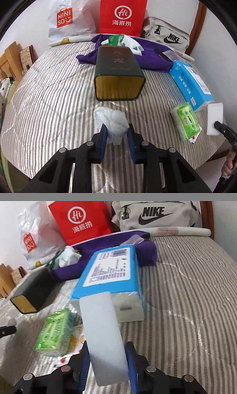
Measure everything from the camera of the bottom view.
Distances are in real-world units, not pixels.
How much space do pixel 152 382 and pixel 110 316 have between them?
6.6 cm

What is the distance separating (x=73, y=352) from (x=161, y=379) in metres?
0.137

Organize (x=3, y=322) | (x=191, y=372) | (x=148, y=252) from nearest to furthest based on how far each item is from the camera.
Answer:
1. (x=191, y=372)
2. (x=148, y=252)
3. (x=3, y=322)

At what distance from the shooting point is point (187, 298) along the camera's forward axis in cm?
18.6

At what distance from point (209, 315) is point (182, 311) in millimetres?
45

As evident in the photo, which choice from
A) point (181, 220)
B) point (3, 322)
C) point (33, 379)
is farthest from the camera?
point (181, 220)

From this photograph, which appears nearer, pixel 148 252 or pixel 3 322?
pixel 148 252

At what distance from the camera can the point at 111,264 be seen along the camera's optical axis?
0.193 meters

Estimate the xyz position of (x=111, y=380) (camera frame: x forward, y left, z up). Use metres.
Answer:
(0.091, 0.005, -0.070)

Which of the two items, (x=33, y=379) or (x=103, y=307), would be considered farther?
(x=103, y=307)

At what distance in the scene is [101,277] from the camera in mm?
171

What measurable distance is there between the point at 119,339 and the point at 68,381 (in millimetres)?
55

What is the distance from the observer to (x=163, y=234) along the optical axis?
0.408m

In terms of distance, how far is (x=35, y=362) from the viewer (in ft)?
0.527

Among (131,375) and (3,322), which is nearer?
(131,375)

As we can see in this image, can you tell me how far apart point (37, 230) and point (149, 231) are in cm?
49.2

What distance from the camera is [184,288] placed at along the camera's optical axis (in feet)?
0.672

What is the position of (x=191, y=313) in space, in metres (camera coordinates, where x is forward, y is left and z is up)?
(0.164, -0.107, -0.020)

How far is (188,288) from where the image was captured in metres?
0.200

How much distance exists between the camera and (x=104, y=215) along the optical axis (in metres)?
0.462

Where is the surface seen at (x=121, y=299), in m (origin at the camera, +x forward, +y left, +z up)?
(0.148, -0.003, -0.003)

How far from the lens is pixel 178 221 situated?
0.386 m

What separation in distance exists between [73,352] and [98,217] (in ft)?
1.710
